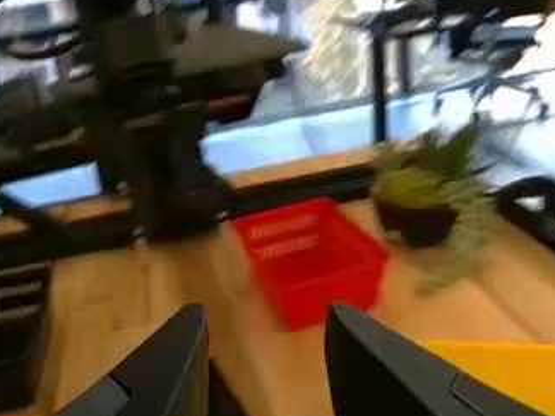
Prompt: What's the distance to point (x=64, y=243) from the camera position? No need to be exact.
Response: Depth: 68 cm.

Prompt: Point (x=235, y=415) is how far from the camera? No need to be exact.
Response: Around 40 cm.

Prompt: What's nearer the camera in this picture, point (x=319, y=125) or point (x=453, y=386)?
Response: Point (x=453, y=386) is in front.

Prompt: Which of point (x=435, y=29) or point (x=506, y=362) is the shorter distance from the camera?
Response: That's point (x=506, y=362).

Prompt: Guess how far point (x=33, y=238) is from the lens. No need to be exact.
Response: It's roughly 70 cm from the lens.

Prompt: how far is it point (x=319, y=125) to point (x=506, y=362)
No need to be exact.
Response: About 317 cm apart.

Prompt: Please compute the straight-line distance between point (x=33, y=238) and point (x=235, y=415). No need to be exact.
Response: 43 cm

